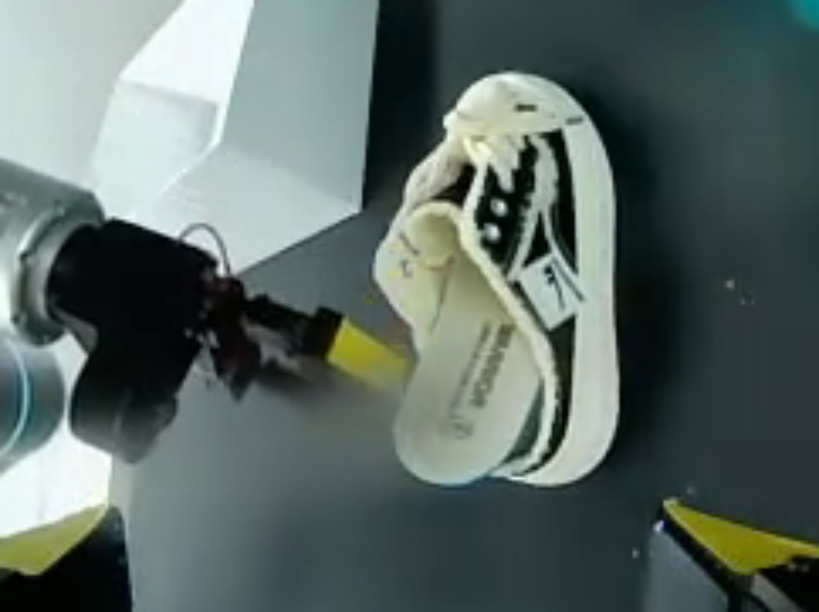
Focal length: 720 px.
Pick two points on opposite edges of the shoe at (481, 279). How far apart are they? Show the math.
Physical size: about 12.4 cm
Edge pixels: (377, 282), (614, 276)
Size in the image = sqrt((614 - 377)^2 + (282 - 276)^2) = 237 px
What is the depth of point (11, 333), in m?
0.36
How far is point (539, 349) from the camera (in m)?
0.32
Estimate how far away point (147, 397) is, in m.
0.34
